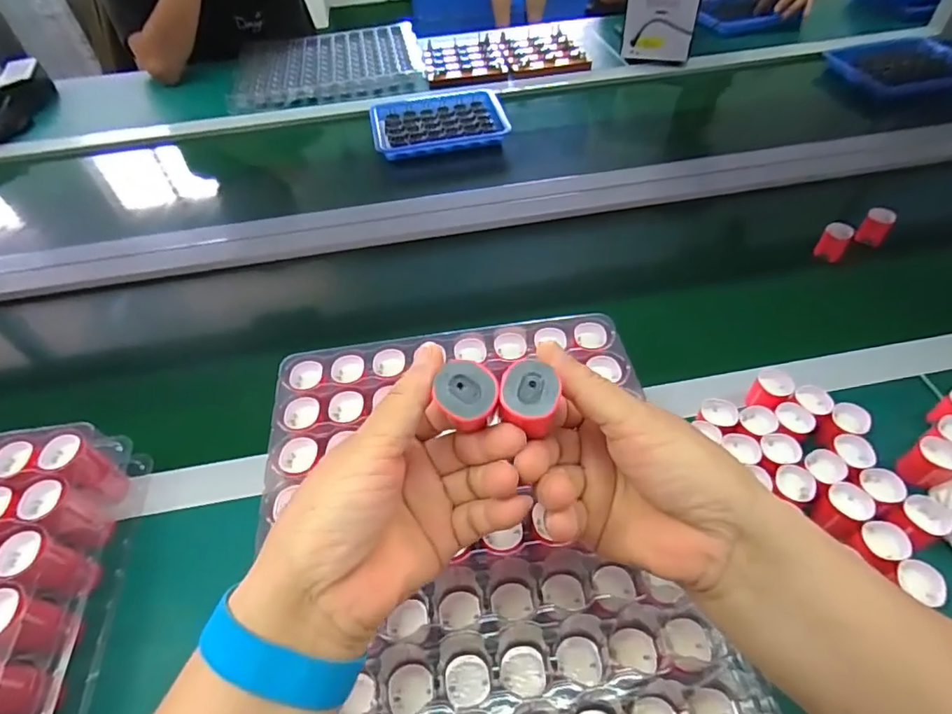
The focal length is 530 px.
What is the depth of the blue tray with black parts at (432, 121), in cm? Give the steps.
Endpoints: (372, 135), (506, 114)
True span: about 22.6 cm
Apparent span = sqrt((506 - 372)^2 + (135 - 114)^2) = 136 px
Distance from the camera = focal length * true span / apparent span = 530 * 22.6 / 136 = 88.1 cm
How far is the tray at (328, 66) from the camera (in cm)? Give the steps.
Endpoints: (233, 85), (422, 58)
True span: about 38.2 cm
Apparent span = sqrt((422 - 233)^2 + (85 - 58)^2) = 191 px
Distance from the camera = focal length * true span / apparent span = 530 * 38.2 / 191 = 106.0 cm
